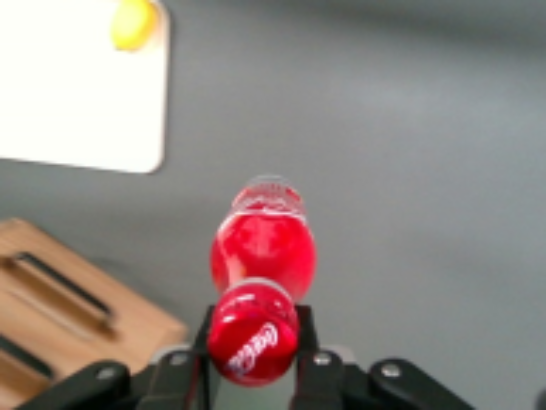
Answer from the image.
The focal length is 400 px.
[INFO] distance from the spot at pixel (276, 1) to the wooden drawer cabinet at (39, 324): 53.6 centimetres.
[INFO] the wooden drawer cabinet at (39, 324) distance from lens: 48.3 centimetres.
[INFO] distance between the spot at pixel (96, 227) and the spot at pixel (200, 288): 19.5 centimetres.
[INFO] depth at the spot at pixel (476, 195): 61.4 centimetres.
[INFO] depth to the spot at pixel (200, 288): 66.0 centimetres.
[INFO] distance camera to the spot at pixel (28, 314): 48.5 centimetres.
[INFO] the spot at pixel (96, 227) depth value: 64.7 centimetres.
